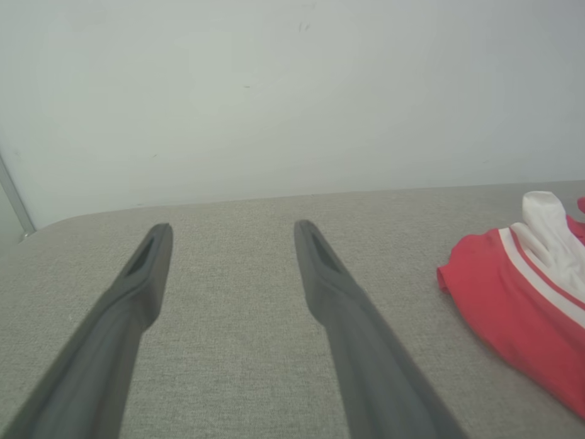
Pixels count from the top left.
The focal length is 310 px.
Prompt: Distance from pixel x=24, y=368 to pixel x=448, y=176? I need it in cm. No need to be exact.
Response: 75 cm

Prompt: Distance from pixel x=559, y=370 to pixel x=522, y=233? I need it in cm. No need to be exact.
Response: 12 cm

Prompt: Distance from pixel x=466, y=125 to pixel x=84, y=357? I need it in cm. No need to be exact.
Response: 74 cm

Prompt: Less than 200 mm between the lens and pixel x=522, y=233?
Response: no

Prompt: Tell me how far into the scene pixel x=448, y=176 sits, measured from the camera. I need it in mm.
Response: 697 mm

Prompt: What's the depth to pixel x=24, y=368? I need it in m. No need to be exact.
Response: 0.22 m

